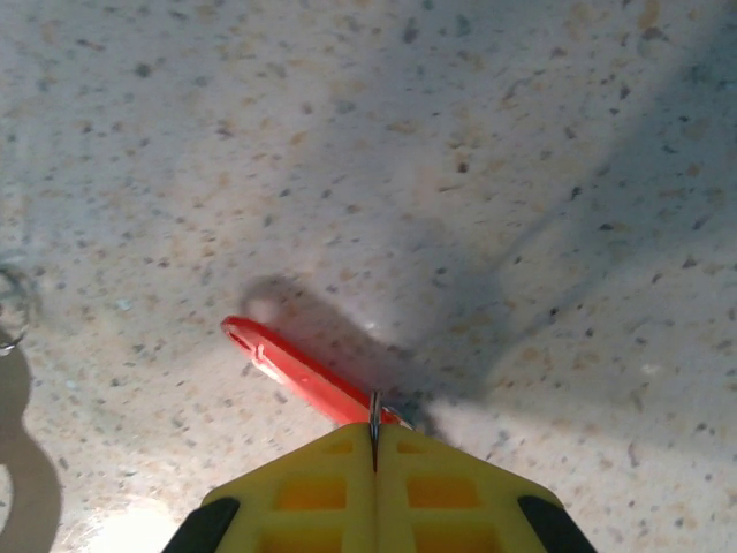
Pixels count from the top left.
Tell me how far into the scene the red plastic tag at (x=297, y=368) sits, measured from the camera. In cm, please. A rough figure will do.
about 11 cm
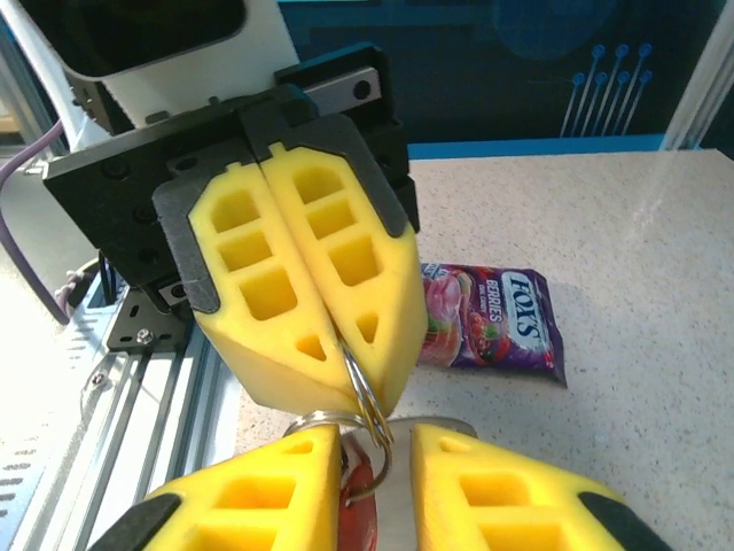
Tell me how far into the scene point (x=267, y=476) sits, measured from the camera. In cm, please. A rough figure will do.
about 7 cm
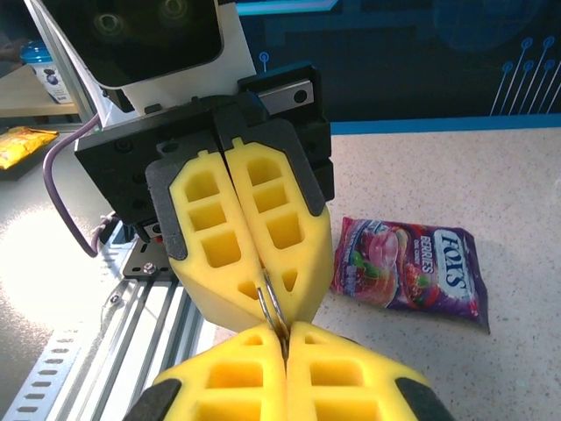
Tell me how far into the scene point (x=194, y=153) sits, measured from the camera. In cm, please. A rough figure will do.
about 12 cm
